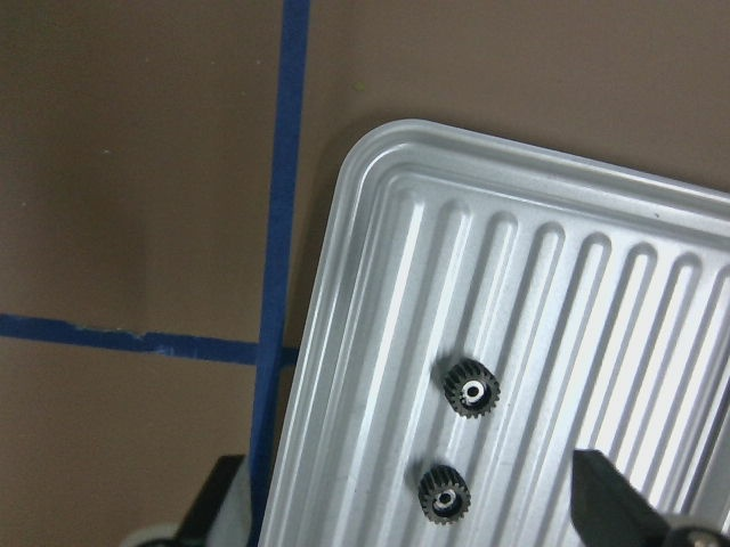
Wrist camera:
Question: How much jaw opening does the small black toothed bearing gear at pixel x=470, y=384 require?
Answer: 2.3 centimeters

